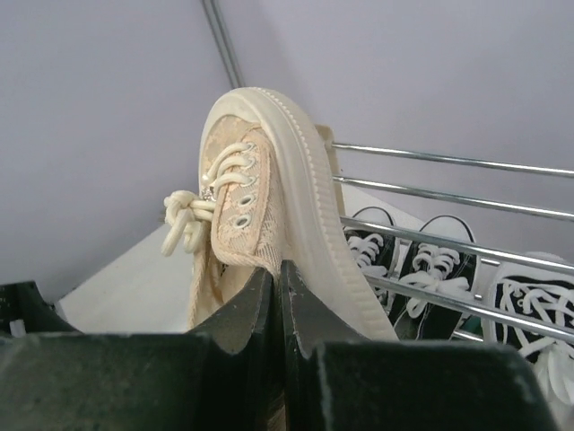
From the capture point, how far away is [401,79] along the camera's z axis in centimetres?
57.8

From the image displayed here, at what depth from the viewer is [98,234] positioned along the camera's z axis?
2.973ft

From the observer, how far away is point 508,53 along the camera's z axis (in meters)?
0.43

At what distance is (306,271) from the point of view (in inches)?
5.71

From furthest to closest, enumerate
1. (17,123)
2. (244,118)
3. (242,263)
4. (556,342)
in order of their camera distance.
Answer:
(17,123), (556,342), (244,118), (242,263)

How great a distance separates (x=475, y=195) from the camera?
61.6cm

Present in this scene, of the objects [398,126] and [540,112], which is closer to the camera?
[540,112]

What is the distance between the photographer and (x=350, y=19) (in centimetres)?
57.9

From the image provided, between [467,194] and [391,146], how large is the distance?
0.17 m

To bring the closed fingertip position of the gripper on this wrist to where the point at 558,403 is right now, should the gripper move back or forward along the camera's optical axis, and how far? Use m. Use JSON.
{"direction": "forward", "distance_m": 0.126}

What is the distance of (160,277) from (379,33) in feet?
2.20

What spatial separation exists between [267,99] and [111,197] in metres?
0.83

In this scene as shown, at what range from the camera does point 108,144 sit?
0.82m

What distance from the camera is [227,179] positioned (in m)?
0.17

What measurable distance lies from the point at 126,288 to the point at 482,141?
0.79 meters

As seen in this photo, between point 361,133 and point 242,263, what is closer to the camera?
point 242,263

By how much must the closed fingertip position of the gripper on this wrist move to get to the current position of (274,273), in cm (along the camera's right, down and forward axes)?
(-0.1, -0.1, -2.4)

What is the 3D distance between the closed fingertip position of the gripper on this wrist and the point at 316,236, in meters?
0.02

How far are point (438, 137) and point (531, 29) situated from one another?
214 mm

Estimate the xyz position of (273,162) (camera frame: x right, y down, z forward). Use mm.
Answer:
(-6, -25, 158)

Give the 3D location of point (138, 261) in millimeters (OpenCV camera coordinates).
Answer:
(-368, 107, 869)

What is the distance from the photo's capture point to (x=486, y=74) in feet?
1.54

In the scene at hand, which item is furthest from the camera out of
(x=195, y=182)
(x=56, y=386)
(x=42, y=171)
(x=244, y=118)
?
(x=195, y=182)

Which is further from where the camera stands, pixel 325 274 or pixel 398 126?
pixel 398 126

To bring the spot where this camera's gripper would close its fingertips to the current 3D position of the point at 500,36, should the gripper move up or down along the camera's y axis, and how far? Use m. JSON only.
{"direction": "up", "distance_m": 0.245}

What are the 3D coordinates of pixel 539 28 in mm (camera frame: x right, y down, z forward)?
(286, -215, 394)

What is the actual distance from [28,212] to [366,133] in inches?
29.97
